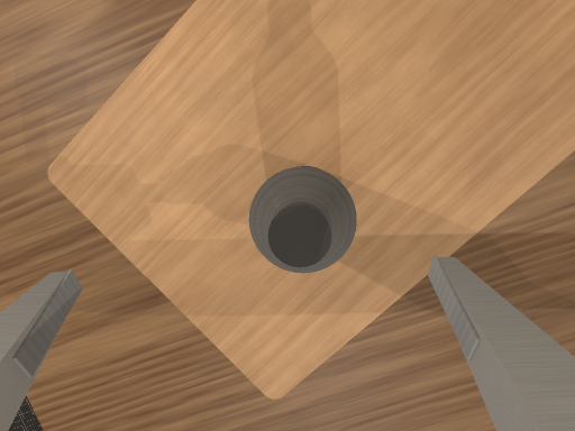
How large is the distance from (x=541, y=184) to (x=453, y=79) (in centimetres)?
11.8

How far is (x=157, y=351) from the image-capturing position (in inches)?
13.80

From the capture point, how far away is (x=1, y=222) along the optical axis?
1.124 ft

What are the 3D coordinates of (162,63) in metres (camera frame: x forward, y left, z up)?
(0.311, 0.110, 0.133)

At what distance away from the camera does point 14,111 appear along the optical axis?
12.85 inches

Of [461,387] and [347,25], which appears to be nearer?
[347,25]

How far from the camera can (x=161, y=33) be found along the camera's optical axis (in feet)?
1.009

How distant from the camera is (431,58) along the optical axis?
295mm

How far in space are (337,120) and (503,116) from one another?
138mm

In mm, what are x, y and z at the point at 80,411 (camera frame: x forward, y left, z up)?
(366, 214, -202)

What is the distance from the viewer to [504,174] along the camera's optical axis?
0.304 m

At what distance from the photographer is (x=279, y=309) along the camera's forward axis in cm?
33.5

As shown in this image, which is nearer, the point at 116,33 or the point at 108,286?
the point at 116,33

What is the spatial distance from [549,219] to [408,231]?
0.120 m

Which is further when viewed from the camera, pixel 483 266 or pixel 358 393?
pixel 358 393

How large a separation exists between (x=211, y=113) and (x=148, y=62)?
70 mm

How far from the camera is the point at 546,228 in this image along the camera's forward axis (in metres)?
0.309

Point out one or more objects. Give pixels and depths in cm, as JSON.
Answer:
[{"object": "bottle", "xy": [302, 222], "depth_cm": 16.6}]
